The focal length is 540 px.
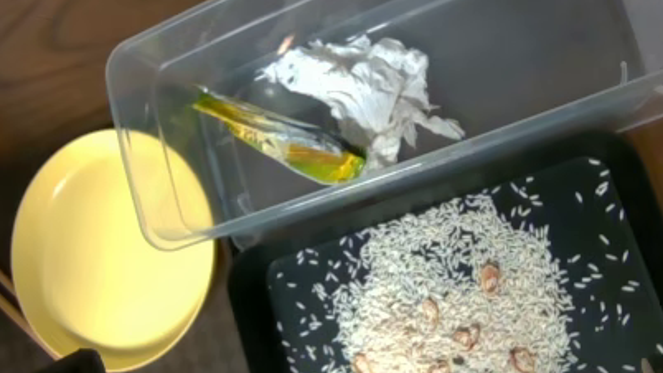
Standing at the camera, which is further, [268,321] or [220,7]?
[268,321]

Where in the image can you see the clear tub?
(566, 23)

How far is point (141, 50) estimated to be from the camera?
336 mm

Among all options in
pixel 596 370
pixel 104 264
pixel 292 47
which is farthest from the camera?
pixel 104 264

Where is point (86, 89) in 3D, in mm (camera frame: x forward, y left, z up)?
(467, 206, 81)

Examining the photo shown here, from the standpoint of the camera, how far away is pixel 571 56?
0.345m

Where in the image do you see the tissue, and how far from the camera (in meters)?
(362, 88), 0.362 meters

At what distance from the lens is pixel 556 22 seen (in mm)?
351

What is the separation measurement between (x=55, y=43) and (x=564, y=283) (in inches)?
17.99

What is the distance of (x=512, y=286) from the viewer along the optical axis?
340mm

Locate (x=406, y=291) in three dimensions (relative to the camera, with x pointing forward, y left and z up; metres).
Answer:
(0.362, -0.052, -0.072)

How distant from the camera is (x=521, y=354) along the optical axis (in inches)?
13.14

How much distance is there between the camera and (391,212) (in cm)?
37.0

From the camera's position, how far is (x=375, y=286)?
370 millimetres

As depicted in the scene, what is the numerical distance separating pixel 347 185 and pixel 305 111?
3.56 inches

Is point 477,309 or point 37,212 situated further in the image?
point 37,212

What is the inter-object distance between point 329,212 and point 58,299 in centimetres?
24.5

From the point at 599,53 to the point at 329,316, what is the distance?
25.4cm

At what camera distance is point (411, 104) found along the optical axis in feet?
1.154
